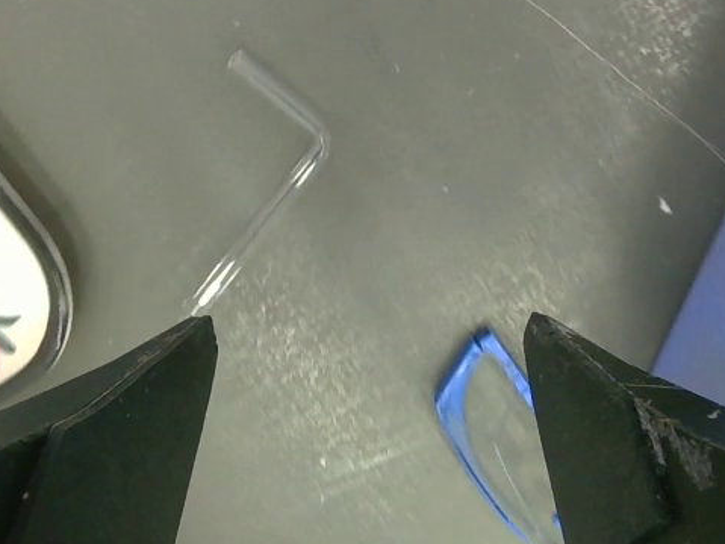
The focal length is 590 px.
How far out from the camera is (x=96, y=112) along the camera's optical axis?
0.214 metres

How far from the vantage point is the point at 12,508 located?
68mm

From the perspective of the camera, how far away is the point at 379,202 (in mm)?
217

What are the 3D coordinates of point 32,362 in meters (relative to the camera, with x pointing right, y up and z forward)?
(-0.130, -0.036, 0.232)

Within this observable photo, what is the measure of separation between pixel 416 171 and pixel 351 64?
4.4 centimetres

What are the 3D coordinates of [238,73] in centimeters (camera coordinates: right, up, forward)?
(-4.4, 7.0, 20.6)

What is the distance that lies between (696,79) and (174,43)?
17.9 cm

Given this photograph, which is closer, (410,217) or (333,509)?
(410,217)

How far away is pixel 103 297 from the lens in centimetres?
23.7

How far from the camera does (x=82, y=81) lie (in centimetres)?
21.1

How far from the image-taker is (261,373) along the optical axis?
24.3 centimetres

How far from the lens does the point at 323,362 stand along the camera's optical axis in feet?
0.784

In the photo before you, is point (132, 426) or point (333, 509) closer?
point (132, 426)

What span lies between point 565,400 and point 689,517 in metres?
0.045

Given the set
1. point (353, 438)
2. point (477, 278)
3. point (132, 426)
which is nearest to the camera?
point (132, 426)

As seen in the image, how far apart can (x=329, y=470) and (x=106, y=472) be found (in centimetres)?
17.5

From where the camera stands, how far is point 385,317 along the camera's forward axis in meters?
0.231

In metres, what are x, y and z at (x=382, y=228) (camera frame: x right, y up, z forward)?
(0.007, 0.016, 0.219)

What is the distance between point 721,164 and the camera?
203mm

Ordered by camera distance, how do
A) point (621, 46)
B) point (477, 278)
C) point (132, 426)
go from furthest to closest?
point (477, 278) → point (621, 46) → point (132, 426)

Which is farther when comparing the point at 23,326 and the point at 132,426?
the point at 23,326

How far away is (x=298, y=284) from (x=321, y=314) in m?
0.015
